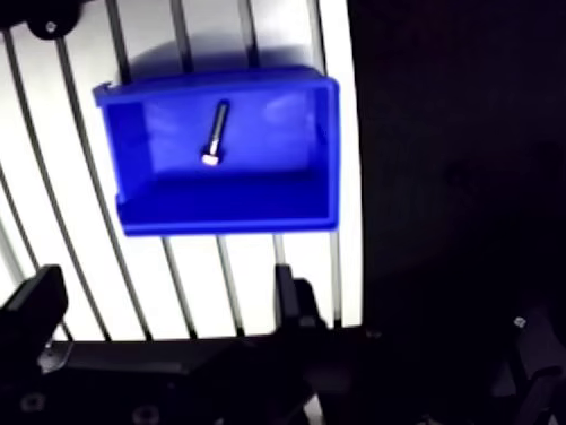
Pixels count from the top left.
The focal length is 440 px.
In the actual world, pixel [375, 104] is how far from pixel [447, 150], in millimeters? About 287 millimeters.
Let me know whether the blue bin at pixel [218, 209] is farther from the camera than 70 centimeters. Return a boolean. false
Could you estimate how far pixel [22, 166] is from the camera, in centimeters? About 34.1 centimeters from the camera.
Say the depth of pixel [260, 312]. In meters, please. The camera is 0.415 meters from pixel [260, 312].
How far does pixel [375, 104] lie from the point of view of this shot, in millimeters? Maybe 1220 millimeters.
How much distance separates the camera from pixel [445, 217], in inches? Maybe 55.1 inches.
